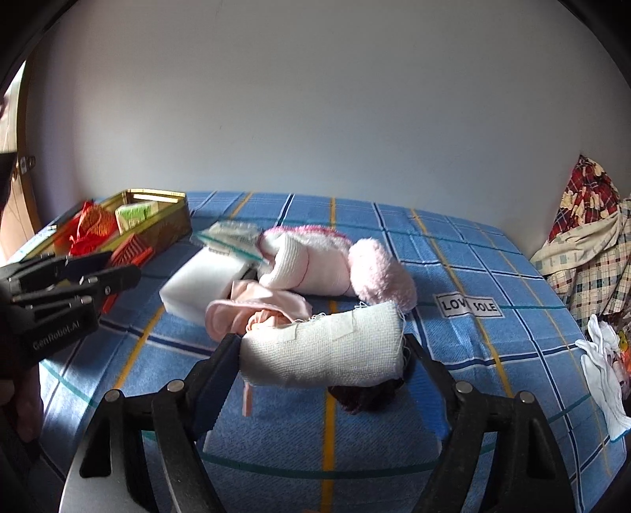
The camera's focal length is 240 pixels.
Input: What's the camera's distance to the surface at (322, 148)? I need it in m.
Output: 0.397
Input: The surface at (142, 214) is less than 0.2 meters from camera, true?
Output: no
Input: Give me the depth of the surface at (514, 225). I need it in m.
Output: 0.448
